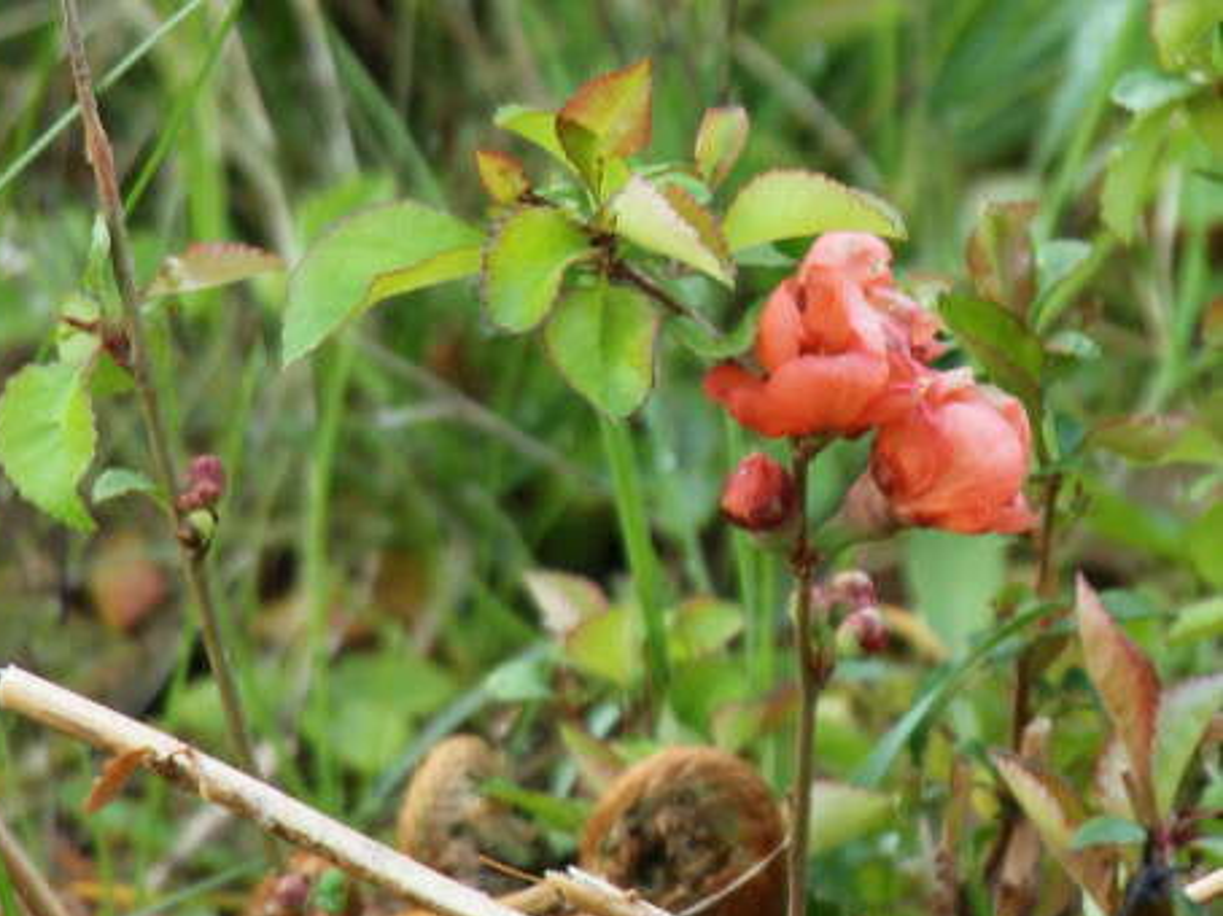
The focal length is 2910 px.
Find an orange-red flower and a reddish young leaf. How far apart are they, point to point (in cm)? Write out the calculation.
Orange-red flower: pixel (831, 346), depth ~ 44.8 cm
Reddish young leaf: pixel (1121, 682), depth ~ 41.1 cm
Offset across the image ~ 6.4 cm
Depth offset = 44.8 - 41.1 = 3.7 cm
Straight-line distance = sqrt(offset across the image**2 + depth offset**2) = sqrt(6.4**2 + 3.7**2) = 7.4 cm
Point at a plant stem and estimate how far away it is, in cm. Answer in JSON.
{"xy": [806, 726], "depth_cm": 47.0}
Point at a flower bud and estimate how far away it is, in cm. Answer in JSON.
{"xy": [763, 499], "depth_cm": 45.7}
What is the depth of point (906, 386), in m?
0.451
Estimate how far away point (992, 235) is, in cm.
52.0
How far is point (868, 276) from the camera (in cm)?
45.4
